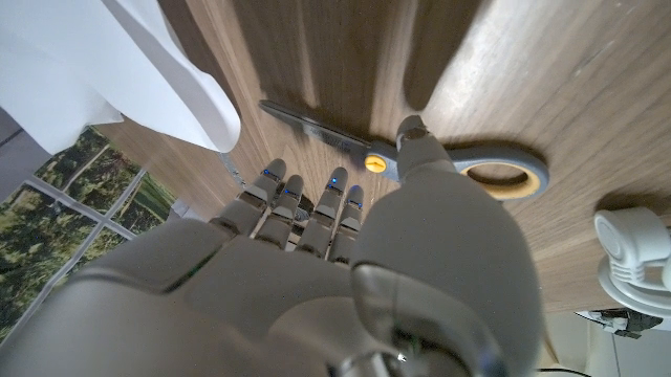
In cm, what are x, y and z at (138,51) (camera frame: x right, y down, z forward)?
(-13.8, -9.2, 16.0)

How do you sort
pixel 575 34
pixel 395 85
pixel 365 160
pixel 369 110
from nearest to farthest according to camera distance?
pixel 575 34
pixel 395 85
pixel 369 110
pixel 365 160

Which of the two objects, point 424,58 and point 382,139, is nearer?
point 424,58

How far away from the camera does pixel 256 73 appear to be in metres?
0.16

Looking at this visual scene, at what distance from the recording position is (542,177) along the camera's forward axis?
0.14 metres

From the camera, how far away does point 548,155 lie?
0.436 feet

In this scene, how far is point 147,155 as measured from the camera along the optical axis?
391 millimetres

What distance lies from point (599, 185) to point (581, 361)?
1400 mm

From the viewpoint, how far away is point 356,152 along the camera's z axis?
0.18 metres

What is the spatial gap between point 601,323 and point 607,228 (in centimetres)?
106.8

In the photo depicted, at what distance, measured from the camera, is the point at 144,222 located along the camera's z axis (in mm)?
483

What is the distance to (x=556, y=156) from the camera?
0.13 metres

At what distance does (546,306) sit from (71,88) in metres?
0.56

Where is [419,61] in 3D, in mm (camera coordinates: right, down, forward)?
(40, -63, 117)

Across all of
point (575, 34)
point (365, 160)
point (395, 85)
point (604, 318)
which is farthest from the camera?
point (604, 318)

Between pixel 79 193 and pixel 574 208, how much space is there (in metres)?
0.61

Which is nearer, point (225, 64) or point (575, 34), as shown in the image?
point (575, 34)

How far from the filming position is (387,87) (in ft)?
0.45

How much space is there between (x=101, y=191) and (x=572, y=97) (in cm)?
59.4

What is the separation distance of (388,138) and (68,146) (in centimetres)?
33.0

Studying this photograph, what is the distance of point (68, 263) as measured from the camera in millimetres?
370

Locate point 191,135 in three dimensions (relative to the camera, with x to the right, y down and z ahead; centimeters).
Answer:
(-13.3, -5.1, 20.9)

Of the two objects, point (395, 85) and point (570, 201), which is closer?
point (395, 85)
